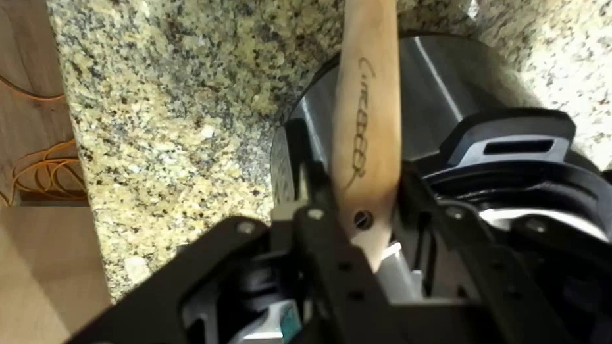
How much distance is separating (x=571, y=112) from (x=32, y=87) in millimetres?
1401

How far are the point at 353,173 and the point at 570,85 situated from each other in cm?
44.5

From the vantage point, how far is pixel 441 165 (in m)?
0.293

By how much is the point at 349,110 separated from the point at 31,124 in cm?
158.9

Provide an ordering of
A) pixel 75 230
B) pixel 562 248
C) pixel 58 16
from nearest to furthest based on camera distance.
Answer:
1. pixel 562 248
2. pixel 58 16
3. pixel 75 230

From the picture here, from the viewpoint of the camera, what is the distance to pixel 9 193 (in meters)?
1.656

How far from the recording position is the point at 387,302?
9.0cm

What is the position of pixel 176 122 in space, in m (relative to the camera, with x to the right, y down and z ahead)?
(-0.131, -0.050, 0.477)

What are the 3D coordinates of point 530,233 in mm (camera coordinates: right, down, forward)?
(54, 15, 123)

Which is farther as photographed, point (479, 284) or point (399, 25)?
point (399, 25)

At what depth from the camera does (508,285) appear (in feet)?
0.316

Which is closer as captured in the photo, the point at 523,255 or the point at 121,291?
the point at 523,255

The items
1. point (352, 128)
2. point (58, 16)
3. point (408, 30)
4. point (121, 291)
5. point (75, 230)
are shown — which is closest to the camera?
point (352, 128)

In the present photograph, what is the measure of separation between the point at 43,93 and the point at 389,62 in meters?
1.500

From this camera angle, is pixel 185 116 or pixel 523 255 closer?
pixel 523 255

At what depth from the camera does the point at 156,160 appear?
50.6 centimetres

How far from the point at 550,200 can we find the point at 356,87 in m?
0.200

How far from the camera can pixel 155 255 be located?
0.618 metres

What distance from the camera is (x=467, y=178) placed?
0.303 meters

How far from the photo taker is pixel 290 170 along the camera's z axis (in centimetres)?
36.9

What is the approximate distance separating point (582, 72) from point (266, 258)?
492mm

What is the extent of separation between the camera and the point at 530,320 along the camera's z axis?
0.084 metres

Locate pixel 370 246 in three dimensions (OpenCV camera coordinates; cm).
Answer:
(2.1, 2.4, 16.1)
